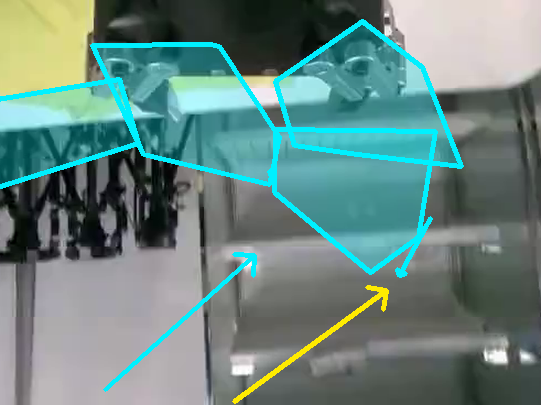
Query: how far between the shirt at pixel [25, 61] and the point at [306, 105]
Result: approximately 1.14 m
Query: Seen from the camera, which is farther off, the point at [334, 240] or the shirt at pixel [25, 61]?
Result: the point at [334, 240]
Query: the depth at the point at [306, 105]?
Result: approximately 1.51 m
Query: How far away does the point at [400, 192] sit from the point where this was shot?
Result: approximately 1.51 m
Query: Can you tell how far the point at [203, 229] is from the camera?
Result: approximately 1.07 m
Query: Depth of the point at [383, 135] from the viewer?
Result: approximately 1.22 m
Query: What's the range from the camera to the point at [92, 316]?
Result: approximately 1.80 m
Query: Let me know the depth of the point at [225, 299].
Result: approximately 1.24 m
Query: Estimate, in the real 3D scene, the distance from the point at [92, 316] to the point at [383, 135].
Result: approximately 1.59 m
